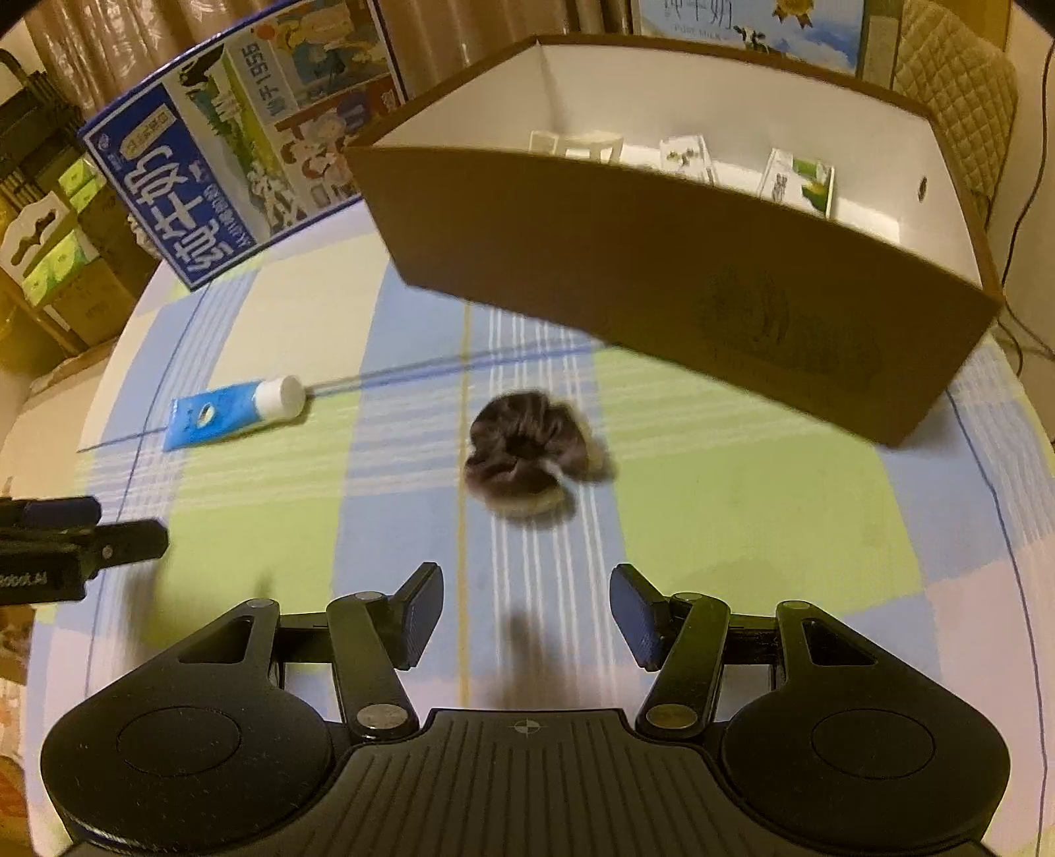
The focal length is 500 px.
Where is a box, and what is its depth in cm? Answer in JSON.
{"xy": [851, 316], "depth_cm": 17.0}
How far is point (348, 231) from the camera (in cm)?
39.6
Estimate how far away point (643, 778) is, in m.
0.047
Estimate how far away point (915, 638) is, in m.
0.168
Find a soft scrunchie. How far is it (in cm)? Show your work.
Pixel: (525, 436)
Endpoints: (473, 493), (577, 412)
Size in pixels = sqrt((577 - 473)^2 + (493 - 412)^2) = 132 px
Real size: about 6.0 cm
Depth = focal length * real size / size in pixels = 500 * 6.0 / 132 = 22.7 cm
